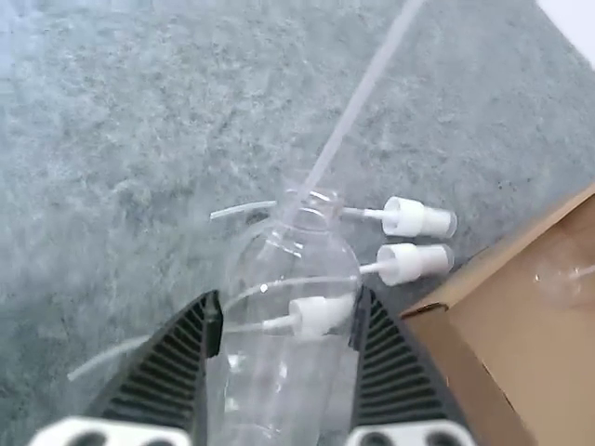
(1) Is the surface at 395,370 less than 5cm out from the lens?
Solution: no
(2) Is the surface at 509,82 less than 60cm out from the lens?
Solution: yes
(3) Is the surface at 119,172 less than 40cm out from the lens?
Solution: yes
(4) Is the surface at 505,227 less than 42cm out from the lens?
Solution: yes
(5) Is the surface at 190,72 less than 10cm out from the lens?
Solution: no
(6) Is the surface at 89,22 less than 40cm out from the lens?
Solution: yes
(7) Tell me the distance from the viewpoint to the surface at 171,387. [cm] Reply in plain English.
Solution: Roughly 9.0cm from the viewpoint.
(8) How far would I have to move to get from the surface at 395,370 to the surface at 190,72 in a straight line? [cm] Reply in plain English.
Solution: I'd say 23.1cm.
